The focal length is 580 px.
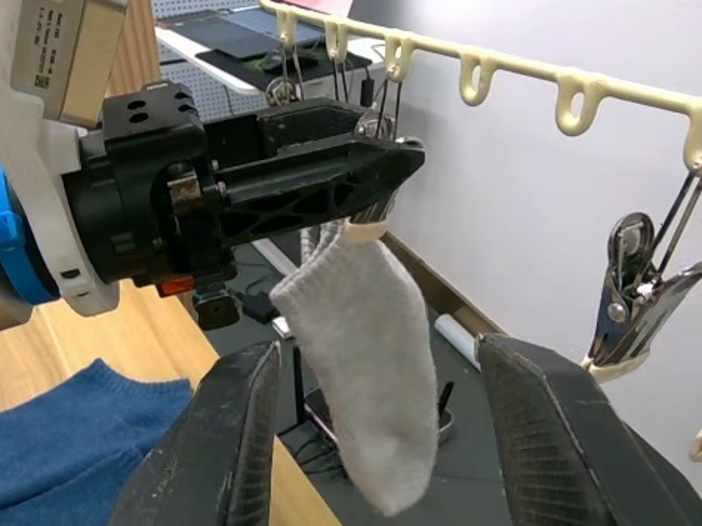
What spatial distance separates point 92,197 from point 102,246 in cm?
1.6

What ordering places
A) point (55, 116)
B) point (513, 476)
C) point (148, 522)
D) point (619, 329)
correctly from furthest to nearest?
point (619, 329)
point (55, 116)
point (513, 476)
point (148, 522)

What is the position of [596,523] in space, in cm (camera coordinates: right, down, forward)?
(2.6, 2.8, 6.2)

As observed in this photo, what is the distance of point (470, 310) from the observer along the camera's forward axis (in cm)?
134.4

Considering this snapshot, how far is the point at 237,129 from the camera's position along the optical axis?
21.0 cm

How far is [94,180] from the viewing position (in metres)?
0.171

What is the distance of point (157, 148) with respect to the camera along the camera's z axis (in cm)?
16.9

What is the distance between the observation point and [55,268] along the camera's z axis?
0.172 meters

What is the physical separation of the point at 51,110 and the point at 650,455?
158 millimetres

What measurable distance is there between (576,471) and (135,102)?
173 mm

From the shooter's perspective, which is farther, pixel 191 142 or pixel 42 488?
pixel 42 488

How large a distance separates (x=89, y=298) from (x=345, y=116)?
0.354ft

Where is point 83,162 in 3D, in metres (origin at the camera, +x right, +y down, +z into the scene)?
(-0.080, -0.030, 0.171)

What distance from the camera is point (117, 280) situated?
0.191 meters

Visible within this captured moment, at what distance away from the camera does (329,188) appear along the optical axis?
188 millimetres

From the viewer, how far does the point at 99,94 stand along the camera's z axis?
15.9 centimetres

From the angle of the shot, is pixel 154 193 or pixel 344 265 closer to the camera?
pixel 154 193

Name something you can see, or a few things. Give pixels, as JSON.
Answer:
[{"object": "light grey sock", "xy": [366, 347]}]
